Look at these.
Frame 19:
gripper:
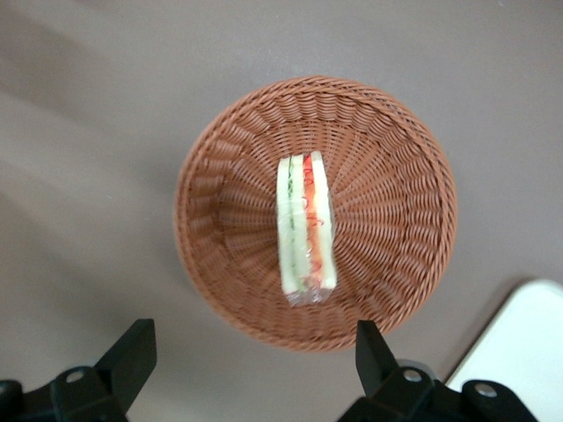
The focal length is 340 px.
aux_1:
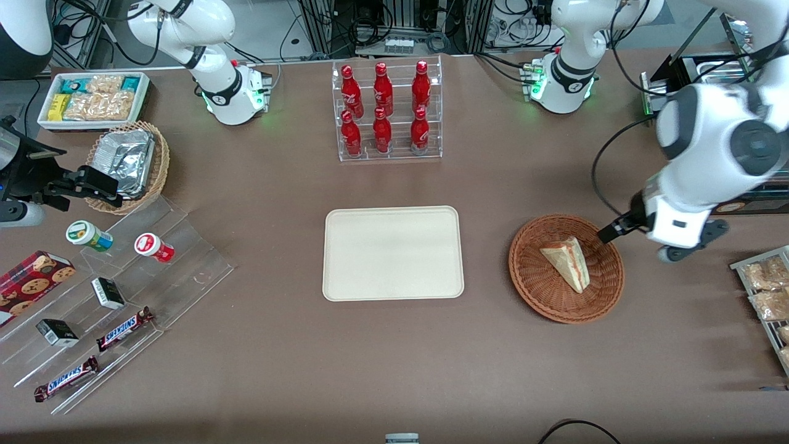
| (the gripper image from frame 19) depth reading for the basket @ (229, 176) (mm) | 389 |
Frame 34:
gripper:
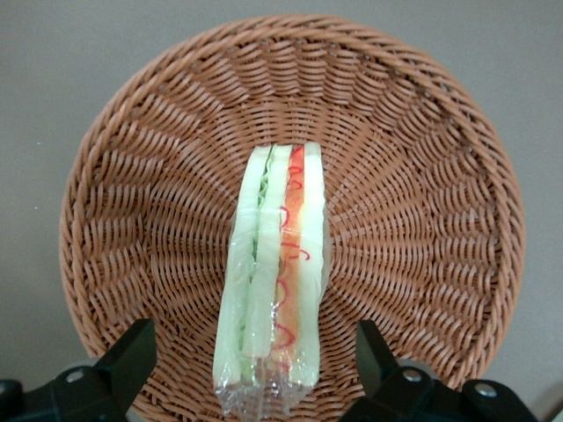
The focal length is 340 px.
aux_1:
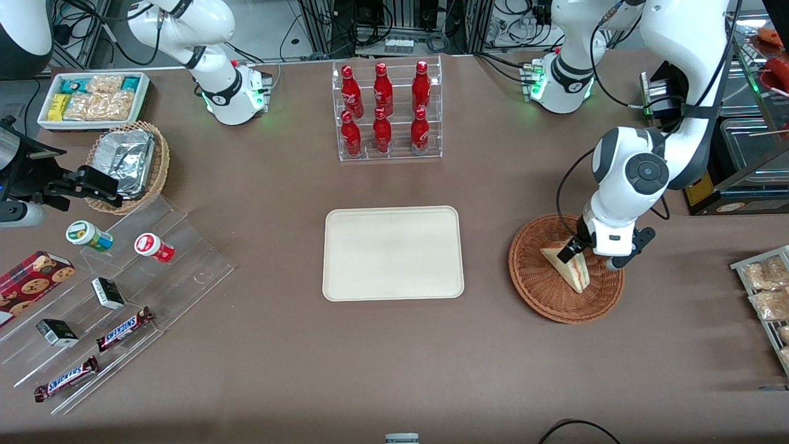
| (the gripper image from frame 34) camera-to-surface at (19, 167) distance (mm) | 263 |
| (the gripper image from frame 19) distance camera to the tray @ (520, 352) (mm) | 428 |
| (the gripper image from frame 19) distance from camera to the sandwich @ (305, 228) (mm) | 308 |
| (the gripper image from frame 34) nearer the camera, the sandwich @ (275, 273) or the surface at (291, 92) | sandwich @ (275, 273) |
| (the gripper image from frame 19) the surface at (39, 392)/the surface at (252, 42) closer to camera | surface at (39, 392) |
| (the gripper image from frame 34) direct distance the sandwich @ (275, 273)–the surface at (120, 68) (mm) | 205 |
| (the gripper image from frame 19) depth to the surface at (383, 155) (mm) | 377 |
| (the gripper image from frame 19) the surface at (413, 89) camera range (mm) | 373 |
